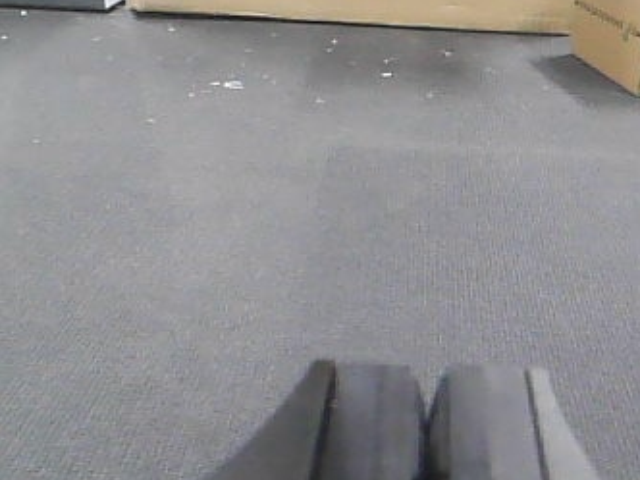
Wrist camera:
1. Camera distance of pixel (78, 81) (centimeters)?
Around 73.0 cm.
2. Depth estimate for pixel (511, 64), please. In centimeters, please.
About 81.8 cm from the camera.
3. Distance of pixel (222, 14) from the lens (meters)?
Pixel (222, 14) sits about 0.935 m away.
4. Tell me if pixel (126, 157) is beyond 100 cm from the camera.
No
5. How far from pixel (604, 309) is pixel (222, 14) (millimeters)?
Best guess: 614 mm.
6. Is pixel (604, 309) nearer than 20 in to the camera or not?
Yes
